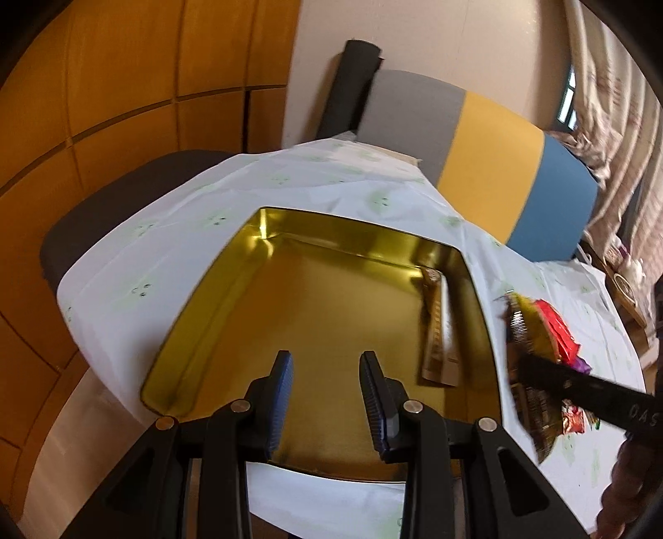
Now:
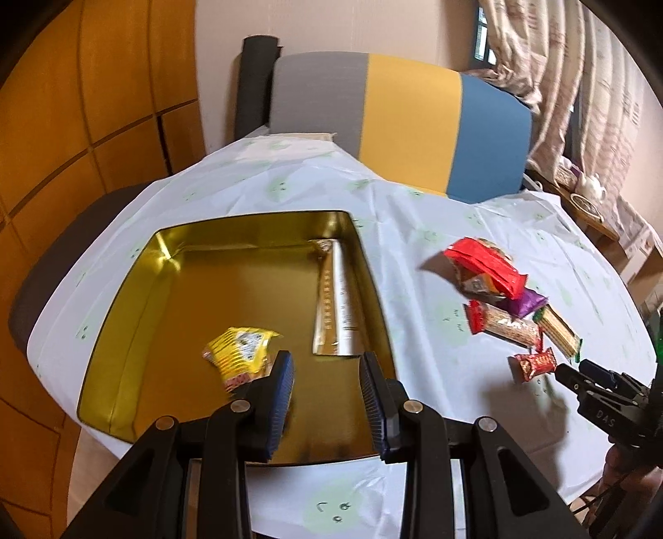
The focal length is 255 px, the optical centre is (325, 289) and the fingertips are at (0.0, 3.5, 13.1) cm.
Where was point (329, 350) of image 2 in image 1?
[435, 377]
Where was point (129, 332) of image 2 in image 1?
[211, 309]
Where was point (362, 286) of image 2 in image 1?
[467, 324]
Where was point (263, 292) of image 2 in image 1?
[360, 302]
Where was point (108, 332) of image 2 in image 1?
[194, 305]
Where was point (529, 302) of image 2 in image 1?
[579, 369]
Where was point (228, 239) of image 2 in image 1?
[332, 238]
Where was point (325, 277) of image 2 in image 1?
[435, 307]
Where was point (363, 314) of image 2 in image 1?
[460, 349]
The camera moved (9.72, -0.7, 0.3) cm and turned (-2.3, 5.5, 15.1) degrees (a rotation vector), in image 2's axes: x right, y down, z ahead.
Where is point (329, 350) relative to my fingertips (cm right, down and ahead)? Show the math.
In image 1: (435, 377)
Lens distortion: too large to triangulate
Depth ≈ 23.0 cm
Right of the camera ≈ 0.3 cm
Down from the camera ≈ 5.7 cm
Offset = (right, down, depth) - fingertips = (0.3, 5.7, 23.0) - (0.0, 3.5, 13.1) = (0.3, 2.2, 9.9) cm
If I closed now, would that point be between the fingertips? no
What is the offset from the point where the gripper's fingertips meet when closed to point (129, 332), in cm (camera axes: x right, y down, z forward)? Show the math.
In image 1: (211, 309)
Lens distortion: too large to triangulate
Depth ≈ 23.0 cm
Right of the camera ≈ -22.9 cm
Down from the camera ≈ 5.0 cm
Offset = (right, down, depth) - fingertips = (-22.9, 5.0, 23.0) - (0.0, 3.5, 13.1) = (-22.9, 1.5, 9.9) cm
If I closed now, would that point be between the fingertips? no
